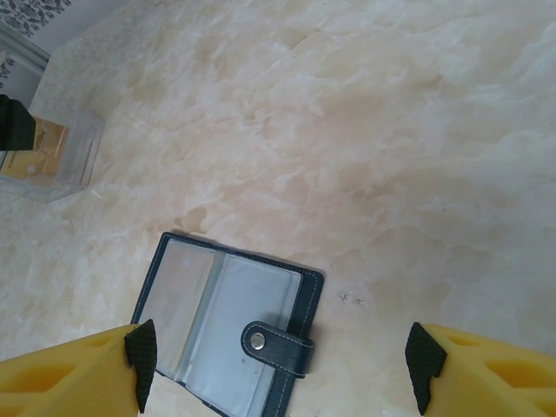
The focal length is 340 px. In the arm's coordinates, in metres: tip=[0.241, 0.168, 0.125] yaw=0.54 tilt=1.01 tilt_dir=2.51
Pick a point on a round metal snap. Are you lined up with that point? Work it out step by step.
Round metal snap: at (257, 339)
Going straight down, the gripper lands at: (393, 355)
Error right in the image ≈ -0.073 m
Error up in the image ≈ 0.011 m
Image right, in the arm's axes = (cos(yaw), sin(yaw)) = (cos(0.54), sin(0.54)) = (0.858, 0.514)
Image up, in the arm's axes = (-sin(yaw), cos(yaw)) = (-0.514, 0.858)
Move = error right · image right + error up · image up = -0.073 · (0.858, 0.514) + 0.011 · (-0.514, 0.858) = (-0.068, -0.028) m
New position = tip + move = (0.241, 0.168) + (-0.068, -0.028) = (0.173, 0.140) m
Length of the move = √((-0.068)² + (-0.028)²) = 0.074 m
Lined up (within 0.02 m)? 0.074 ≥ 0.02, so no
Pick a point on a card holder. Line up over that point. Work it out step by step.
Card holder: at (230, 310)
Going straight down, the gripper lands at: (393, 355)
Error right in the image ≈ -0.103 m
Error up in the image ≈ 0.032 m
Image right, in the arm's axes = (cos(yaw), sin(yaw)) = (cos(0.54), sin(0.54)) = (0.858, 0.514)
Image up, in the arm's axes = (-sin(yaw), cos(yaw)) = (-0.514, 0.858)
Move = error right · image right + error up · image up = -0.103 · (0.858, 0.514) + 0.032 · (-0.514, 0.858) = (-0.105, -0.025) m
New position = tip + move = (0.241, 0.168) + (-0.105, -0.025) = (0.136, 0.143) m
Length of the move = √((-0.105)² + (-0.025)²) = 0.108 m
Already lined up (within 0.02 m)? 0.108 ≥ 0.02, so no
